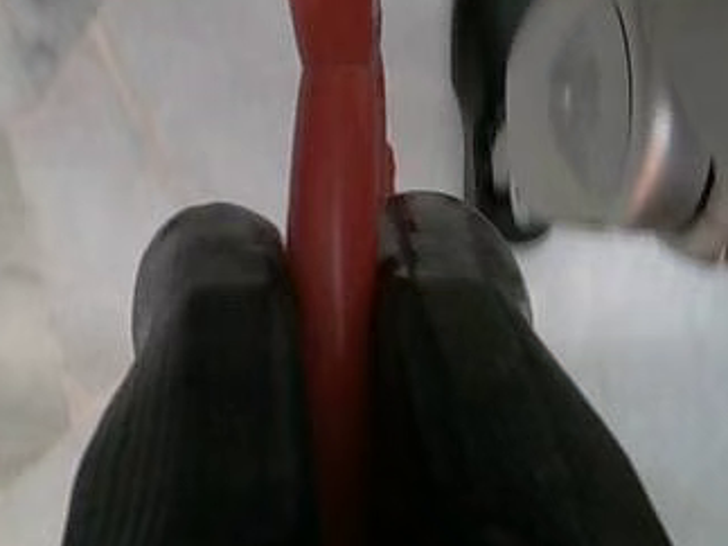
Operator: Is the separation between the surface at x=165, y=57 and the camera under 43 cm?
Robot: no
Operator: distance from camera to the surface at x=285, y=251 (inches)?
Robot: ~3.3 in
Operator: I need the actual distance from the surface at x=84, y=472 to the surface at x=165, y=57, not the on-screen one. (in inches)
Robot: ~21.8 in
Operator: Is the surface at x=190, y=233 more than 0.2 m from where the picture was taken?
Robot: no
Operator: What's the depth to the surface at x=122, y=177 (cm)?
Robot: ~60.9 cm
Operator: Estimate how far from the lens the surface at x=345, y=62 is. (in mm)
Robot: ~87 mm
